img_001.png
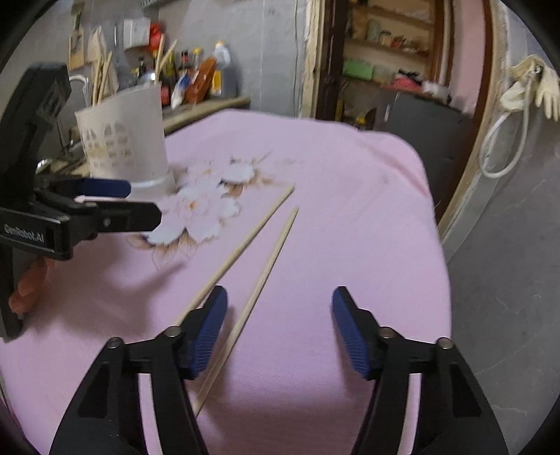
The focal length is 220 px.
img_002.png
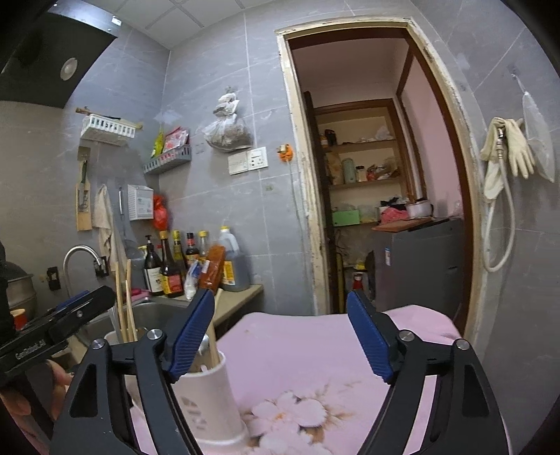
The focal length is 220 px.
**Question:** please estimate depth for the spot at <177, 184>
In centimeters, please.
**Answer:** 96.3

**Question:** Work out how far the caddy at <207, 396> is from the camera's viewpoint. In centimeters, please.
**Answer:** 14.5

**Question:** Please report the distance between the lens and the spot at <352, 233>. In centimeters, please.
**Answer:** 197.8

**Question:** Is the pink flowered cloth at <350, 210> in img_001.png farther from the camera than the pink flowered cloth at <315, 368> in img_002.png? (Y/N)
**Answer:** N.

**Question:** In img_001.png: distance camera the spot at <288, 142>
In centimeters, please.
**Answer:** 33.3

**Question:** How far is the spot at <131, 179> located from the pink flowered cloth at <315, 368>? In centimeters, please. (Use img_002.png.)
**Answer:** 104.0

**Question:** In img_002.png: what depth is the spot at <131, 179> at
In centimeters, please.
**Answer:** 82.7

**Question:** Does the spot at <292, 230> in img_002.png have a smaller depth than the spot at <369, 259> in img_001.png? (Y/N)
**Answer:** N.

